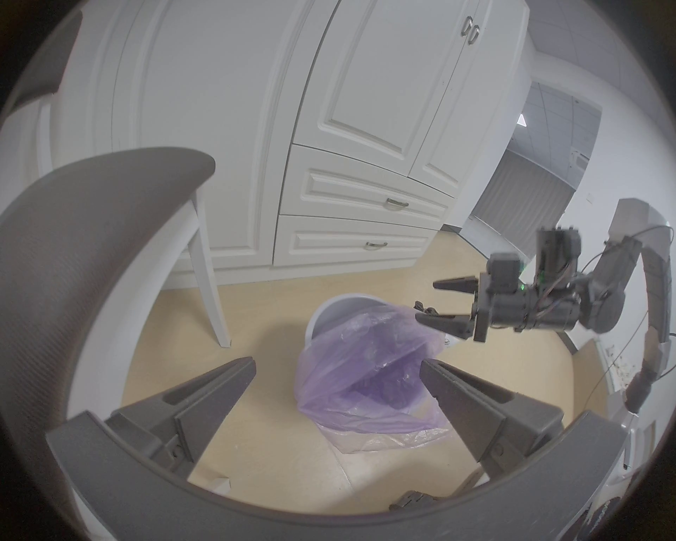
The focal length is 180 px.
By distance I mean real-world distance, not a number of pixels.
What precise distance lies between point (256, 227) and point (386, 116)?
463 millimetres

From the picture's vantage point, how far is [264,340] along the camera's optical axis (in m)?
0.467

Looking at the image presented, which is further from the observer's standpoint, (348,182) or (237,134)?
(348,182)

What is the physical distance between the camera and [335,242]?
630 mm

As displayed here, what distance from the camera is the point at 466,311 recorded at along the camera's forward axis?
870 mm

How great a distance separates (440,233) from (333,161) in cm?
187.6

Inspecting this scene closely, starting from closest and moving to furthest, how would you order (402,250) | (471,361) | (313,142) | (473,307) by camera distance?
1. (473,307)
2. (313,142)
3. (471,361)
4. (402,250)

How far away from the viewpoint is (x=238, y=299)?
53.5 cm

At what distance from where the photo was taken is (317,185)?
0.455 m

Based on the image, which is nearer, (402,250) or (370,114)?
(370,114)

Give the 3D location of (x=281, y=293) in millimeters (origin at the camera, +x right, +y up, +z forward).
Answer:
(-196, -78, 612)

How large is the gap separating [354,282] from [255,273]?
0.400 metres

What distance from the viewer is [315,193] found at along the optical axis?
47.1cm

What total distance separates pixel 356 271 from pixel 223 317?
58.6cm

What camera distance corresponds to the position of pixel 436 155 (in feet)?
1.756

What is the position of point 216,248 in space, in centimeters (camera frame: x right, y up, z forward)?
(-33.8, 6.2, 44.9)

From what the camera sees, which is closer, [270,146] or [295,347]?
[270,146]

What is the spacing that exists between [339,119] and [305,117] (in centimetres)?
8.4

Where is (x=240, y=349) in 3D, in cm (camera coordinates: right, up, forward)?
(-25.7, -20.9, 42.3)

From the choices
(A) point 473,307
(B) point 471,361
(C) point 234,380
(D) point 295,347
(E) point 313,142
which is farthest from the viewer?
(B) point 471,361

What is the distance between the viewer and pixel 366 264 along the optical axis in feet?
2.676

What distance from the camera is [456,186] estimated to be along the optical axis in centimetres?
69.6

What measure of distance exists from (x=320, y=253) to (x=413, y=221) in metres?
0.426
